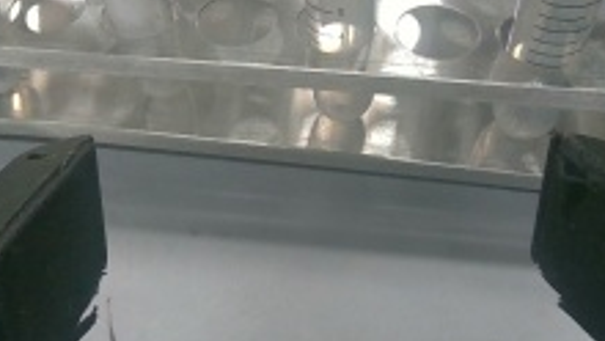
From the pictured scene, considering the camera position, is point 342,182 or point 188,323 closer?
point 188,323

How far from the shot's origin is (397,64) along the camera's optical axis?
0.439ft

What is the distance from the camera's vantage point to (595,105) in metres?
0.132

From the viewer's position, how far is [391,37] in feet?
0.454

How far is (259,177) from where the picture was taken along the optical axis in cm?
16.8

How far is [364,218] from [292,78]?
46mm

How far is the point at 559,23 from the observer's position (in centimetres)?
12.1

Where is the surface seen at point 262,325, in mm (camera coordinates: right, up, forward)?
(-10, -37, 142)

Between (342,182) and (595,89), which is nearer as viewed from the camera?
(595,89)

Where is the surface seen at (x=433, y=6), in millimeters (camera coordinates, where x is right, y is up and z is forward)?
(31, 40, 146)

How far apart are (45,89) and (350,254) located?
0.316 ft

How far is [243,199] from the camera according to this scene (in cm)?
16.3

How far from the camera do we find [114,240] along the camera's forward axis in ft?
0.505

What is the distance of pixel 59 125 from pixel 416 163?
0.097 meters

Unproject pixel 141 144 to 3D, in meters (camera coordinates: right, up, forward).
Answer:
(-0.044, 0.007, 0.163)

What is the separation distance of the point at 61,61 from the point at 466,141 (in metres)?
0.102

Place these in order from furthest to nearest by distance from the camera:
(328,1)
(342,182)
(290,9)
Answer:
1. (342,182)
2. (290,9)
3. (328,1)

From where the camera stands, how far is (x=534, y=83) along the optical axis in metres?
0.130

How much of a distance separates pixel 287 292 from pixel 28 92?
9.2 cm

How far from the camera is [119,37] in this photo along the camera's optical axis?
13.9 cm

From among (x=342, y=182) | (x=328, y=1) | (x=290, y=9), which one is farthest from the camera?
(x=342, y=182)

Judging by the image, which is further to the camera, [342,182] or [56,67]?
[342,182]
